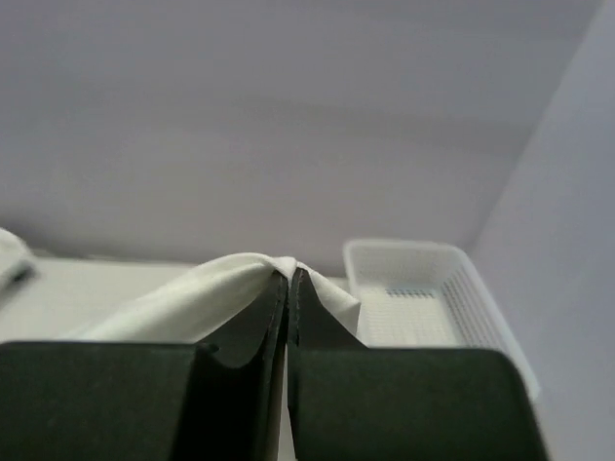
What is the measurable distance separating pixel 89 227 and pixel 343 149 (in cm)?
53.7

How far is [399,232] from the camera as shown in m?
0.795

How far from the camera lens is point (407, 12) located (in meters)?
0.533

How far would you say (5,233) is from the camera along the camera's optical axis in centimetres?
69.1

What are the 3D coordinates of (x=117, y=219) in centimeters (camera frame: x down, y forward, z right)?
(-2.1, 76.2, -38.2)

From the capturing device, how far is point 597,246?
1.646 ft

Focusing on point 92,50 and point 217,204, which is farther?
point 217,204

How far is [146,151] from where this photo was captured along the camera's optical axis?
0.667 metres

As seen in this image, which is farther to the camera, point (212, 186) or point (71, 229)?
point (71, 229)

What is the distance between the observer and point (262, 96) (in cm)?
60.8

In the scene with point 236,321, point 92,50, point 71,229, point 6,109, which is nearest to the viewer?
point 236,321

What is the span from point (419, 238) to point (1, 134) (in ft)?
2.604

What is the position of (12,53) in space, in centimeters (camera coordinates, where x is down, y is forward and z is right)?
(-26.2, 56.2, -43.6)

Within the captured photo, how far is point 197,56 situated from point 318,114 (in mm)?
203

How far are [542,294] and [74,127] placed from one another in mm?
809

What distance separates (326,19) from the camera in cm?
53.8

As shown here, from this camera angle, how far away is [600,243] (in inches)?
19.57

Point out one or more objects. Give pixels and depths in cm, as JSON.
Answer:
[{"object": "table", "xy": [54, 289], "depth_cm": 72.1}]
